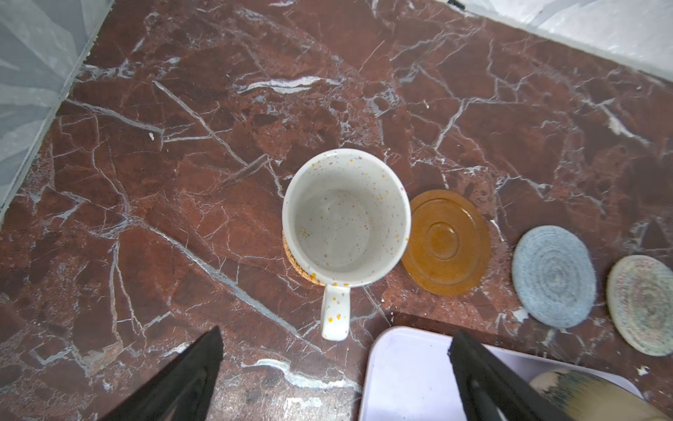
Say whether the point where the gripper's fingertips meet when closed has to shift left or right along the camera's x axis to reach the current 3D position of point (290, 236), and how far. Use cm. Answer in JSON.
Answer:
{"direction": "left", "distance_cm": 2.9}

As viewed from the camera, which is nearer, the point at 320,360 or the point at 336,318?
the point at 336,318

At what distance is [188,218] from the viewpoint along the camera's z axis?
0.810 feet

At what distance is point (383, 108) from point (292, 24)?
0.155 metres

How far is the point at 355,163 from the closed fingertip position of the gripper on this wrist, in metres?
0.122

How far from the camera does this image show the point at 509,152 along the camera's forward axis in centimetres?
30.5

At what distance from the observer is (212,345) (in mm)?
89

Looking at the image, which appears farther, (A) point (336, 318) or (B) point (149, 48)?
(B) point (149, 48)

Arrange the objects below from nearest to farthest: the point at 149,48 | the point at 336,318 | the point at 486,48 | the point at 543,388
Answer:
the point at 336,318, the point at 543,388, the point at 149,48, the point at 486,48

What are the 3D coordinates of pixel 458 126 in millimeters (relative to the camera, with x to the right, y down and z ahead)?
(158, -100, 303)

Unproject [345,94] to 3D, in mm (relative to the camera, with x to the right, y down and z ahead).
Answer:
(12, -133, 293)

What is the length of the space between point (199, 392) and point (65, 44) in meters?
0.433

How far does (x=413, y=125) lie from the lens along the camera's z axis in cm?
29.6

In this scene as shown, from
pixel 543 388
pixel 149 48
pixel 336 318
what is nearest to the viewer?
pixel 336 318

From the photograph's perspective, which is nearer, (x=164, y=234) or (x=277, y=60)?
(x=164, y=234)

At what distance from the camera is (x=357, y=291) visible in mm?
254

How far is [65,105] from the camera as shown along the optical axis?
0.253 metres

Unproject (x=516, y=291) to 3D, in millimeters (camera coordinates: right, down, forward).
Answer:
(207, 87, 269)

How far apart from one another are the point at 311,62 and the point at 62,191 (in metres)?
0.295

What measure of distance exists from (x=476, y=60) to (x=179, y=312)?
0.458 m

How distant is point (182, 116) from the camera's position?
265 millimetres

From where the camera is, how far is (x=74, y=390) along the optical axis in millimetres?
210

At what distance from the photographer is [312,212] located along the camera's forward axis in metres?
0.247

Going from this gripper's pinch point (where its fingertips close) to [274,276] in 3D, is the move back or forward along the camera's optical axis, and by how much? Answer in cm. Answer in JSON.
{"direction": "forward", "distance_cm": 15.2}

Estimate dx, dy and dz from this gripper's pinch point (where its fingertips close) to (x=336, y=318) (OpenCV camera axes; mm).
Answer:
(1, 17, 64)

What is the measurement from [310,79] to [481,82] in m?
0.231

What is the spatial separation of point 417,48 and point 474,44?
86 millimetres
